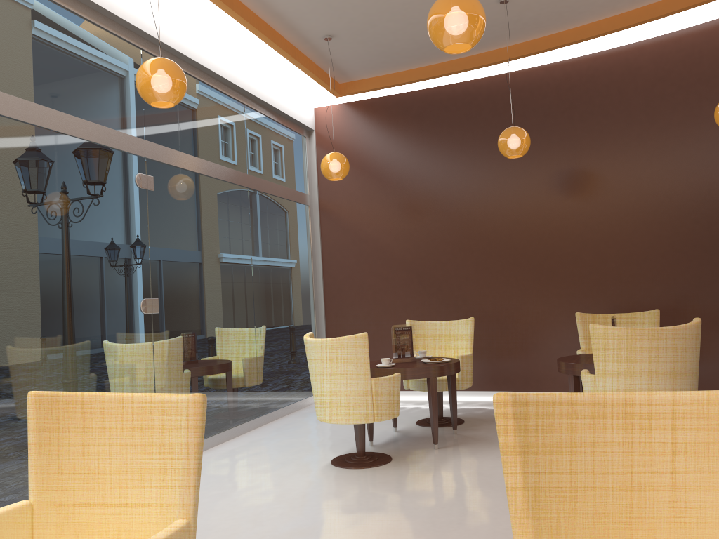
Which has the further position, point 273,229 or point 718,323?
point 273,229

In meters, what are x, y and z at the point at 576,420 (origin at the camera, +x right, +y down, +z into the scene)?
(0.55, 0.38, 1.57)

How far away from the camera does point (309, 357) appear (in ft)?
15.6

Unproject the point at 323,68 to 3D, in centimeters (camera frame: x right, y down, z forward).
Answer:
(-43, -237, 734)

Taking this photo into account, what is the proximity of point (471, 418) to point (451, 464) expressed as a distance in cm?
171

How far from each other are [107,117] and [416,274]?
4132 mm

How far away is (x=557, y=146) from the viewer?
6986 mm

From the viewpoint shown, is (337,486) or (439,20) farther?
(337,486)

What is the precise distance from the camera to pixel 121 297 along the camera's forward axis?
4663 mm

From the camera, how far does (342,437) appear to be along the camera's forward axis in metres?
5.72

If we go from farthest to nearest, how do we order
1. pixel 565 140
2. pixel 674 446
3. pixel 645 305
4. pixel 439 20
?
1. pixel 565 140
2. pixel 645 305
3. pixel 439 20
4. pixel 674 446

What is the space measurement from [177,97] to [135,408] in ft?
7.38

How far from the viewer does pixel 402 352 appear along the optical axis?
5.52 meters

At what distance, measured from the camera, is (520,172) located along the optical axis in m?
7.17

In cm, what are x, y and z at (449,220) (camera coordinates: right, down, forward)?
(108, -60, 751)

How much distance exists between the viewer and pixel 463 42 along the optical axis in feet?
10.1

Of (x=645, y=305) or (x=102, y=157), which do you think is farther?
(x=645, y=305)

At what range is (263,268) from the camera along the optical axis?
677cm

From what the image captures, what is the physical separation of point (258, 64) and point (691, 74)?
4.47 m

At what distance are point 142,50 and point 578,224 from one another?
4730mm

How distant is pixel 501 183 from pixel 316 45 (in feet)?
8.56

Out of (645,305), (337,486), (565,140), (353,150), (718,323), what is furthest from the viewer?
(353,150)

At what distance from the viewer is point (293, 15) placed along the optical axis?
5937mm
